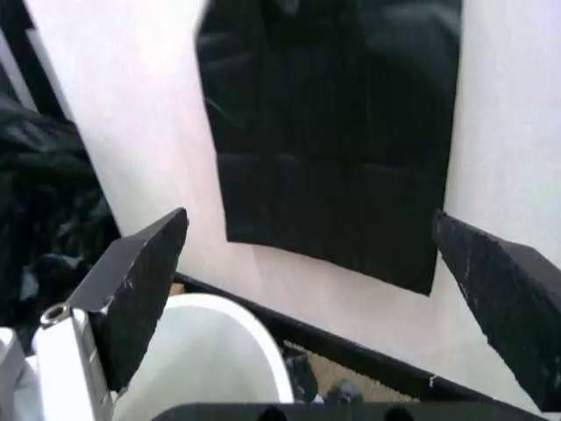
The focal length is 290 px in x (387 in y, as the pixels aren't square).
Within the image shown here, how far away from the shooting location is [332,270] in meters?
0.447

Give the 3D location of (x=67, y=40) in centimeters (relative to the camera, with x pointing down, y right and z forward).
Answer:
(-25.1, -40.8, 54.7)

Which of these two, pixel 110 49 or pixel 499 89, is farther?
pixel 110 49

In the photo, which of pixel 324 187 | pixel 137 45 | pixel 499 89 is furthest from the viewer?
pixel 137 45

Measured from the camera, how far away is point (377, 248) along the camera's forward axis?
347 mm

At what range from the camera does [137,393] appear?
0.339 m

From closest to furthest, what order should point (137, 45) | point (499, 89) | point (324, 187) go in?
point (499, 89)
point (324, 187)
point (137, 45)

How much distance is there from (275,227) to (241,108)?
0.445 feet

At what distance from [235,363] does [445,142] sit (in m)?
0.279

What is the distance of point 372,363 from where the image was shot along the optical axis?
48.2 centimetres

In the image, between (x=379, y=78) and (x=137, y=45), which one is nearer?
(x=379, y=78)

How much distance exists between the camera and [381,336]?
45.3 cm

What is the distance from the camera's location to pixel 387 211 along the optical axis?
32.3 centimetres

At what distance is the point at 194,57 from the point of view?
414 millimetres

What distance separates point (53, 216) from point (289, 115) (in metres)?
0.648

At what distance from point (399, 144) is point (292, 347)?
0.381 m

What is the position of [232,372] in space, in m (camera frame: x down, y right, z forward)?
(0.138, -0.052, 0.327)

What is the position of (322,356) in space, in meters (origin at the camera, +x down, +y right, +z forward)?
(0.204, 0.084, 0.536)

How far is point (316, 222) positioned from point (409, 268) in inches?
4.73

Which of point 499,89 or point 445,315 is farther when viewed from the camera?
point 445,315

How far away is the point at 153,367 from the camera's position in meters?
0.341

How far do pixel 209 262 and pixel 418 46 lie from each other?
481 millimetres

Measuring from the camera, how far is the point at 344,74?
293 mm
